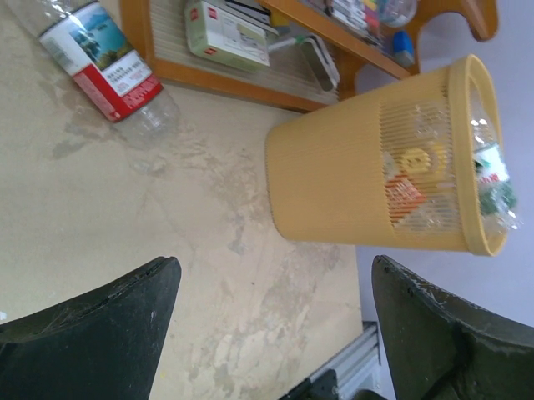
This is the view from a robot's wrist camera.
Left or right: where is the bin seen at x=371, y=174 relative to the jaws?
right

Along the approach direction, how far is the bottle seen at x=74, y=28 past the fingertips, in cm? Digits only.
22.6

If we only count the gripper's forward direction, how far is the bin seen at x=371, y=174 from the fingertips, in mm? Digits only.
244

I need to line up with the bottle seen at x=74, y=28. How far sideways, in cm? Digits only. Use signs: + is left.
17.5

